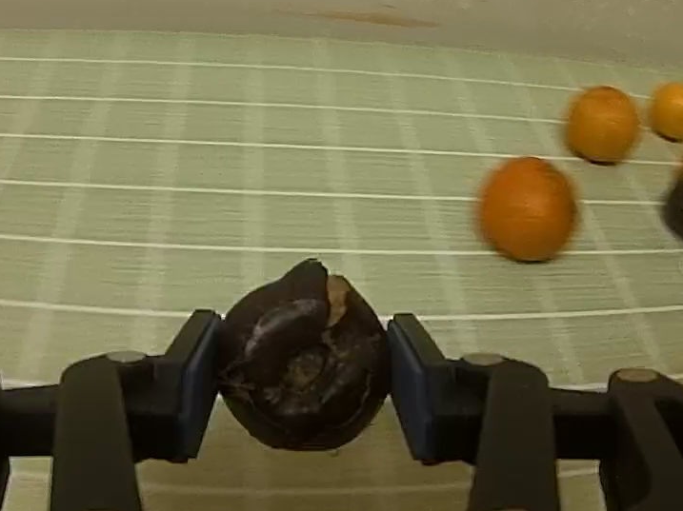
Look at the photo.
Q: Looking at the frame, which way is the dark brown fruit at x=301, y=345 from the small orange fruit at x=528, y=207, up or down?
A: Down.
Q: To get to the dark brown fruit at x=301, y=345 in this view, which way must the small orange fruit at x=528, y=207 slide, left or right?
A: Left.
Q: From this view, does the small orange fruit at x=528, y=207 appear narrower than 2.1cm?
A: No.
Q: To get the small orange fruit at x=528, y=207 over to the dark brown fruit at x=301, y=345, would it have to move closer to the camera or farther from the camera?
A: Closer.
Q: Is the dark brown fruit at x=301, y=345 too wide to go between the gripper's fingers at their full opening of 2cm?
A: Yes.
